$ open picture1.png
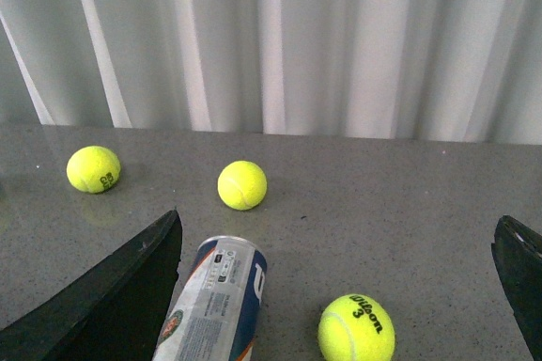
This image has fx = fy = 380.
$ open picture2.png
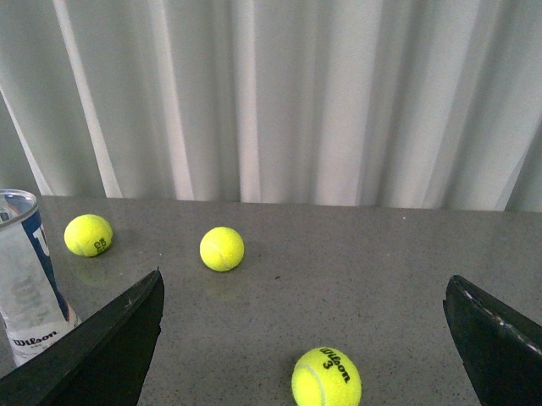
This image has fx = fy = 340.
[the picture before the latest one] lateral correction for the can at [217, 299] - Left.
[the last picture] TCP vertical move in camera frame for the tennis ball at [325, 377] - Down.
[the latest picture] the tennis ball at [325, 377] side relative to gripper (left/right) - Right.
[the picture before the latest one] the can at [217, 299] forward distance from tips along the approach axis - 0.139 m.
